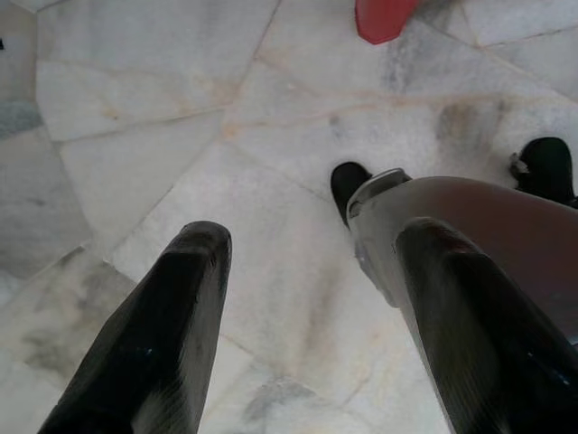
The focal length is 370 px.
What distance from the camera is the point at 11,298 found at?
739 mm

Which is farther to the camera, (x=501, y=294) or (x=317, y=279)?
(x=317, y=279)

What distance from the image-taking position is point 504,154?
587 millimetres

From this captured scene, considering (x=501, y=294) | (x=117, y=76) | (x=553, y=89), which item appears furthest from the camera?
(x=117, y=76)

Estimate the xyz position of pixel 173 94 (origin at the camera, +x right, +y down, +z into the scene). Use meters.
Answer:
(-0.206, -0.214, 0.631)

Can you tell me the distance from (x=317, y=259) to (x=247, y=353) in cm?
22.2

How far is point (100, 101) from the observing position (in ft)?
2.13

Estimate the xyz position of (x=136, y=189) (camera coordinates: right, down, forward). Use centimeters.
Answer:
(-28.2, -5.4, 66.1)

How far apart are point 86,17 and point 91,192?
303 mm

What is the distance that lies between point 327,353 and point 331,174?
1.026 ft

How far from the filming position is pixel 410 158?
1.980 feet

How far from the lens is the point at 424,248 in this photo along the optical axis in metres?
0.09

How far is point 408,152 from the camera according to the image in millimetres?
603

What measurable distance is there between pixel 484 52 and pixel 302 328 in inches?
21.20

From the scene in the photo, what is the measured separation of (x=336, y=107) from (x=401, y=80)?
0.11 meters

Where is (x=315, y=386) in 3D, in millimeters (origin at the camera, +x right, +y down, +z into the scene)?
(39, 301, 665)

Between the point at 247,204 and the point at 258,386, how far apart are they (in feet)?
1.10

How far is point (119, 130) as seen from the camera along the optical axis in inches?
25.65

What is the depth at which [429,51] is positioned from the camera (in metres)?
0.58

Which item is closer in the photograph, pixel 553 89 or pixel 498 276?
pixel 498 276

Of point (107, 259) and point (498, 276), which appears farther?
point (107, 259)

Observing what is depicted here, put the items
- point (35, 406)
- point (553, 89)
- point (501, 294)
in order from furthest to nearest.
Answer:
1. point (35, 406)
2. point (553, 89)
3. point (501, 294)

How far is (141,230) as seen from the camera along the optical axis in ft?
2.20
